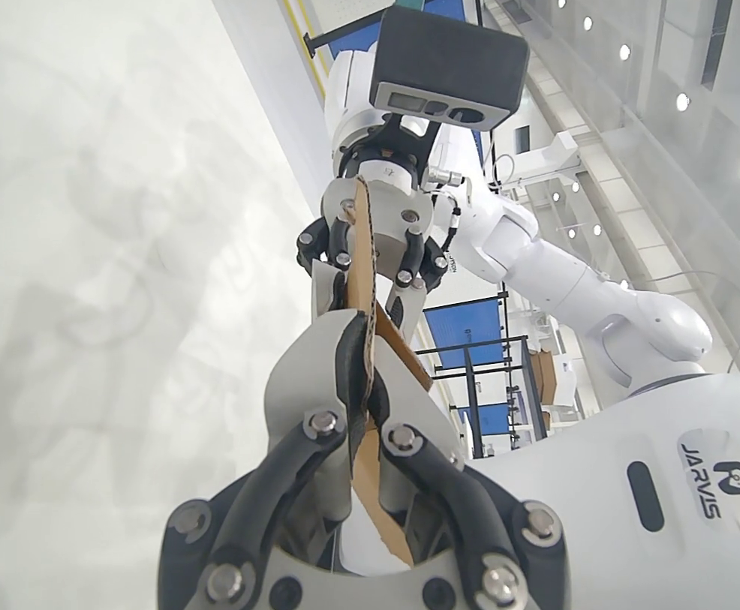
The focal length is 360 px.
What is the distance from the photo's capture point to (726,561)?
271 millimetres

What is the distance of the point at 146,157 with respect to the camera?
31.7 cm

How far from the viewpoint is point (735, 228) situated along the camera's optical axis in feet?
11.87

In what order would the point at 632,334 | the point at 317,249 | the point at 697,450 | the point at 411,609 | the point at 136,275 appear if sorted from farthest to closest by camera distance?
the point at 632,334 → the point at 697,450 → the point at 136,275 → the point at 317,249 → the point at 411,609

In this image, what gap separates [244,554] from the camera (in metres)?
0.06

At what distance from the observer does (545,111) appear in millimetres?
5931

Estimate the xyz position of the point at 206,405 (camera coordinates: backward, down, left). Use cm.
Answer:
(-32.9, 9.4, 15.4)

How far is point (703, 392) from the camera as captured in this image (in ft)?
1.25

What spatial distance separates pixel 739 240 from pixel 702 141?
1.16 metres

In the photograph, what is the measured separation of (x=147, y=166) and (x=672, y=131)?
5827mm

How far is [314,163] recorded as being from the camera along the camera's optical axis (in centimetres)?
237.7

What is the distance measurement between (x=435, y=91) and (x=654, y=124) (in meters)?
6.08

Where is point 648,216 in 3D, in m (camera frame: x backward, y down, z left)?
(-4.842, -1.203, -3.758)

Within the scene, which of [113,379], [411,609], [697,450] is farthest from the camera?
[697,450]

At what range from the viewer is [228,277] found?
0.40 m

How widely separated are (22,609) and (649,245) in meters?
6.00

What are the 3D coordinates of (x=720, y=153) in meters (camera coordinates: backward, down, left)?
(-3.628, -1.584, -3.615)

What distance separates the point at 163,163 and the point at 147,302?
0.449 feet

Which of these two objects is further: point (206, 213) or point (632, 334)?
point (632, 334)

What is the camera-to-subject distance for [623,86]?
16.317 feet

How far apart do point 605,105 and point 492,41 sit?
6.73 m

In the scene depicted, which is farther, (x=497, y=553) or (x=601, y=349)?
(x=601, y=349)
